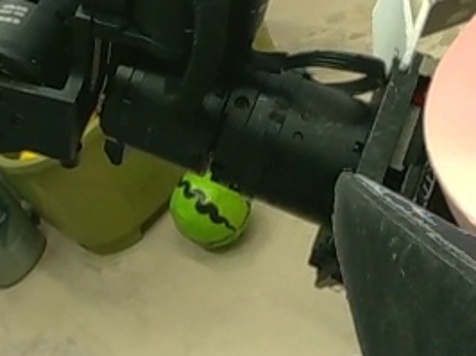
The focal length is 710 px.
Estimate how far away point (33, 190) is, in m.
0.754
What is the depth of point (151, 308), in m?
0.711
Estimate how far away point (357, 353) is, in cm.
56.8
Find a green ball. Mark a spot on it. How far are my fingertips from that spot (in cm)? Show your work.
Where the fingertips would meet: pixel (132, 190), depth ≈ 14.9 cm
Green ball: pixel (210, 211), depth ≈ 68.9 cm
Forward = object depth − fingertip depth = 68.9 − 14.9 = 54.0 cm
Right of the fingertips ≈ 7.0 cm
Down from the fingertips ≈ 8.6 cm
Distance = √(forward² + right² + down²) = √(54.0² + 7.0² + 8.6²) = 55.1 cm
